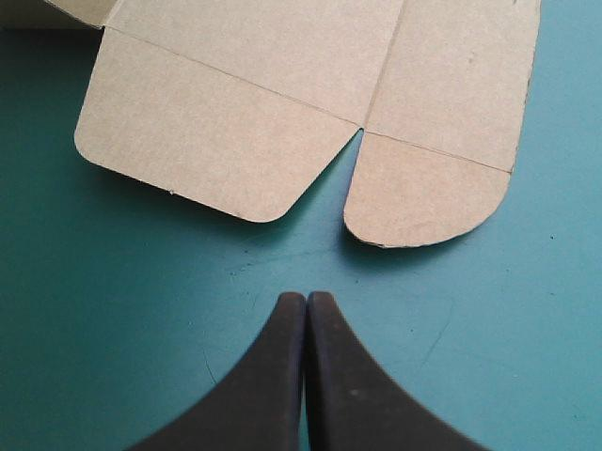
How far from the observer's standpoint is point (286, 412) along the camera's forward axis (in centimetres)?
6.9

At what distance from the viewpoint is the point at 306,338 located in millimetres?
101

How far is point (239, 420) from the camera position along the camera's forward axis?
0.066 m

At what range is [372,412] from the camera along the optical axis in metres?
0.069

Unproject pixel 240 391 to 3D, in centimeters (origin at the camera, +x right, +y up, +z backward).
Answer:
(-1.0, -3.0, -7.5)

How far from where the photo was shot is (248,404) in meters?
0.071

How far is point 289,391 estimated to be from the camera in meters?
0.076

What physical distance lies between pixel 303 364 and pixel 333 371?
0.88 inches

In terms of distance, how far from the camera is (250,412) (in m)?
0.068

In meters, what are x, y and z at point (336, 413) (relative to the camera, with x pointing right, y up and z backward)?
(0.005, -0.031, -0.068)

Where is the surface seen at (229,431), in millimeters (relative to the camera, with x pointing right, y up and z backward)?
(-9, -31, -63)

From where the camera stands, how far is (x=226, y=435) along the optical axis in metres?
0.062

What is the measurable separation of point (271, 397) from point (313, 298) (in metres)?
0.043

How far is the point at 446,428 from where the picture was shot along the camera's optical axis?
65mm
